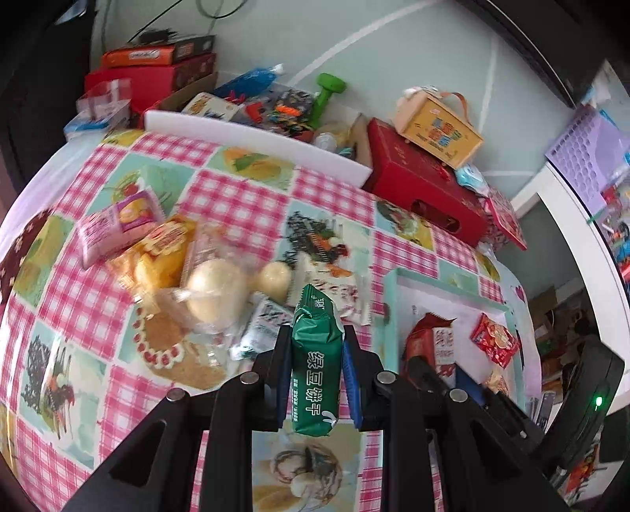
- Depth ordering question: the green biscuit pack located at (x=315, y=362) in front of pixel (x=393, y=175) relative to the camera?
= Yes.
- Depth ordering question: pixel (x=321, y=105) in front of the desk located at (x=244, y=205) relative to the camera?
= No.
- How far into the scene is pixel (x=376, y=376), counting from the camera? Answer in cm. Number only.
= 8
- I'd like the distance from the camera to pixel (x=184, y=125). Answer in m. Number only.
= 0.30
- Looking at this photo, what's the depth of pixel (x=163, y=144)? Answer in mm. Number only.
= 261
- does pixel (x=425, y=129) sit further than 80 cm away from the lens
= No.
